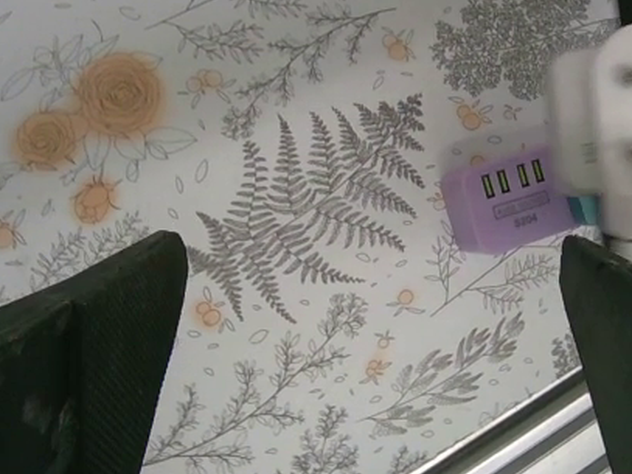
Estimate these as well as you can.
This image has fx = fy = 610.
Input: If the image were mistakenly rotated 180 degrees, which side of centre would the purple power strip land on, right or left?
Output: left
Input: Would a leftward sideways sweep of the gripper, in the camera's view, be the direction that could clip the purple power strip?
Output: no
